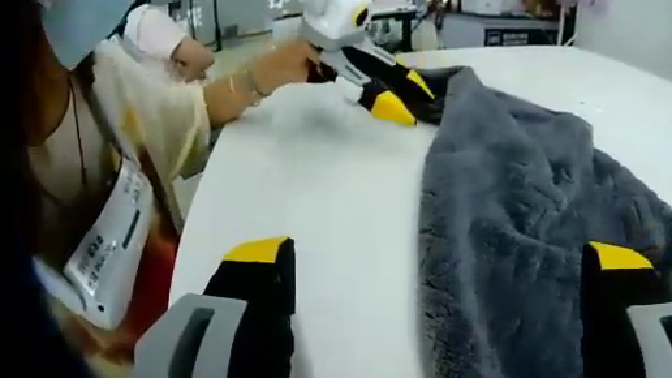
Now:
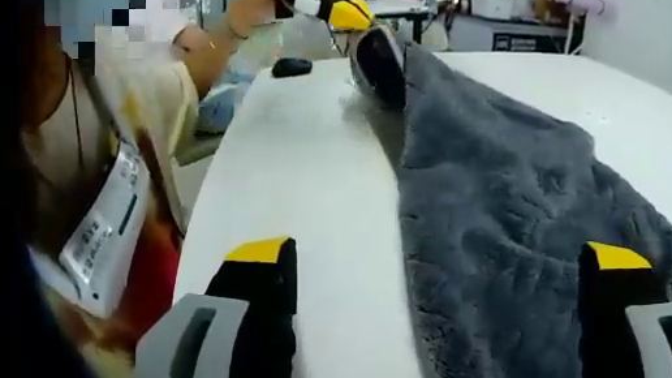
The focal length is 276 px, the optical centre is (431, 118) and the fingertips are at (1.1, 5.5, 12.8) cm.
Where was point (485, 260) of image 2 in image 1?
[485, 248]
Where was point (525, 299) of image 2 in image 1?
[527, 287]
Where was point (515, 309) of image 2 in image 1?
[516, 297]
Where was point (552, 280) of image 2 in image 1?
[555, 269]
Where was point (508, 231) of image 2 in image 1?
[514, 220]
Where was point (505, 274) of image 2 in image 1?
[506, 262]
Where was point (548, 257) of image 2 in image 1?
[550, 245]
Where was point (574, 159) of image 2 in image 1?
[578, 150]
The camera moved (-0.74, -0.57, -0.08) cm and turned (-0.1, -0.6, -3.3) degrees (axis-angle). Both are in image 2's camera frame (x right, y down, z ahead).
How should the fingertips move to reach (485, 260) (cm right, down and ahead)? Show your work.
Match in image 1: (485, 248)
Lens distortion: too large to triangulate
Depth ≈ 17.3 cm
Right of the camera ≈ 3.7 cm
Down from the camera ≈ 9.9 cm
From the fingertips = (right, down, depth) − fingertips = (3.7, 9.9, 17.3) − (1.1, 5.5, 12.8) = (2.6, 4.4, 4.5) cm
Between the fingers? no
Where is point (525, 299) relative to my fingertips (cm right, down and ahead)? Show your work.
Match in image 1: (527, 287)
Lens distortion: too large to triangulate
Depth ≈ 14.2 cm
Right of the camera ≈ 6.0 cm
Down from the camera ≈ 11.6 cm
From the fingertips = (right, down, depth) − fingertips = (6.0, 11.6, 14.2) − (1.1, 5.5, 12.8) = (4.9, 6.1, 1.4) cm
Between the fingers? no
